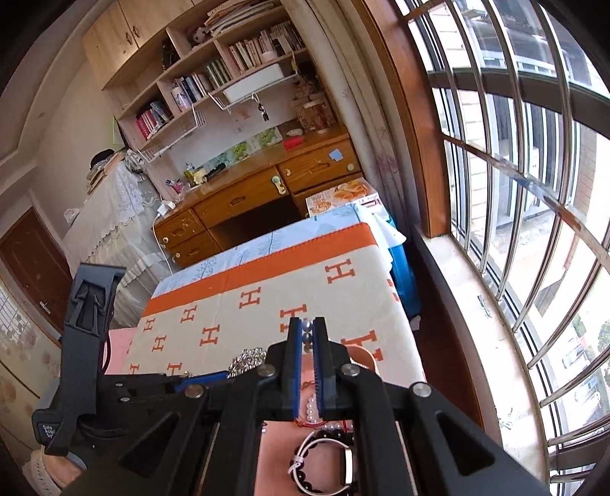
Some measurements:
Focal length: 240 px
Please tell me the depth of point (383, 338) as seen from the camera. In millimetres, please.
266mm.
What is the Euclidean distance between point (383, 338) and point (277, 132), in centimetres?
140.0cm.
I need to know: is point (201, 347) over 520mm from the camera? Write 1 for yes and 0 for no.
0
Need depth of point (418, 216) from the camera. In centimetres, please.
90.1cm.
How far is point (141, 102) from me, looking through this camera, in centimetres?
90.8cm.
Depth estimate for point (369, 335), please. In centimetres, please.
27.6cm.
